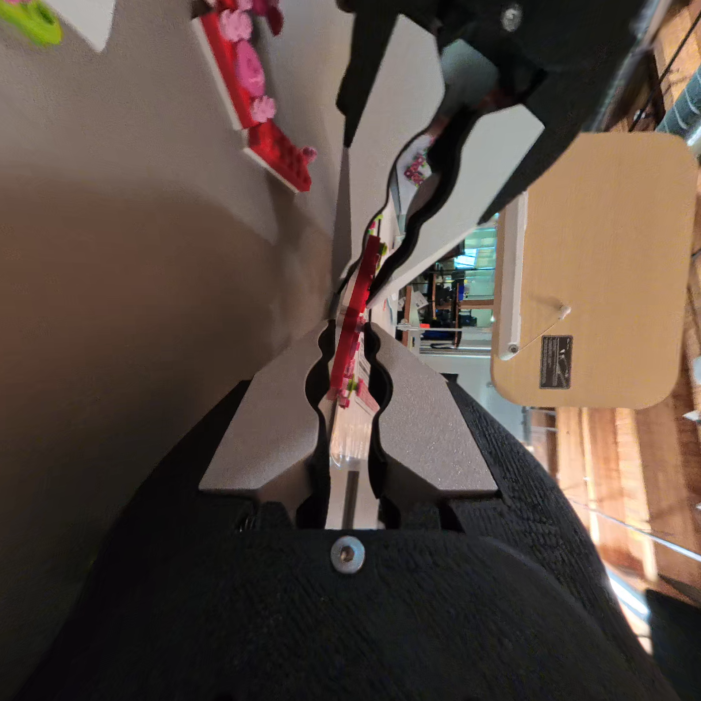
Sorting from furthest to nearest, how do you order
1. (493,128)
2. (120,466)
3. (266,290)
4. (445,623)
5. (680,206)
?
(680,206), (266,290), (493,128), (120,466), (445,623)

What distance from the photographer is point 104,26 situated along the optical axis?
0.077 m

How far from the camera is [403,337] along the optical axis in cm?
162.0

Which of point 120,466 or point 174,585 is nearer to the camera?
point 174,585

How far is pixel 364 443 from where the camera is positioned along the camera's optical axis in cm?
34.3

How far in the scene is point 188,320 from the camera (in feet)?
0.347

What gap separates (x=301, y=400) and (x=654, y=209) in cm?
51.7

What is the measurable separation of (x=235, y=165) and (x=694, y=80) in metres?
3.884

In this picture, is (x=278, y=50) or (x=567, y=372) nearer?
(x=278, y=50)

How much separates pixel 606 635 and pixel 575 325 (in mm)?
425

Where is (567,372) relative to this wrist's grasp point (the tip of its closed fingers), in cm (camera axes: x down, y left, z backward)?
(4.2, -28.4, -23.0)

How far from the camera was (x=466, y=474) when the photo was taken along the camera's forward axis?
6.7 centimetres

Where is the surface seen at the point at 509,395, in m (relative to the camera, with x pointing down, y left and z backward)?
(0.060, -0.210, -0.388)

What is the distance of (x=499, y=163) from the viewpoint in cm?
11.9

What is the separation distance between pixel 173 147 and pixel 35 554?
119 mm

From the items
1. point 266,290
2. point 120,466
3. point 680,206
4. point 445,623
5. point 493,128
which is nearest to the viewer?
point 445,623

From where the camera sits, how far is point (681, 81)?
3.232m

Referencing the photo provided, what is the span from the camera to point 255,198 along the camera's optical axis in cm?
13.9

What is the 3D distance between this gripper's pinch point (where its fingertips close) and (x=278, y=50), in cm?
14.8

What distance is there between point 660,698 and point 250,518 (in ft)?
0.220

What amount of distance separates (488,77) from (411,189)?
1.368ft

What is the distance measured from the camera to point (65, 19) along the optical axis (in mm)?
70

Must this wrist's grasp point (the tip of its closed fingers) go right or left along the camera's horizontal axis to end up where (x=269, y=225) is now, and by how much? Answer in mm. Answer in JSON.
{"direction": "left", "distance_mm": 41}

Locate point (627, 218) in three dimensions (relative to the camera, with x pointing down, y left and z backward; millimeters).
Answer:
(-165, -346, -367)

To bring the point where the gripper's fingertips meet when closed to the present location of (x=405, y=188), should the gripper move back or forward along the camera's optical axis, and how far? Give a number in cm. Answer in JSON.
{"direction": "forward", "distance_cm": 34.4}

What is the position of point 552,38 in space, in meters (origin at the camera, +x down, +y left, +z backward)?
(-0.103, -0.067, -0.097)

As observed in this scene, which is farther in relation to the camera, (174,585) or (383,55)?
(383,55)
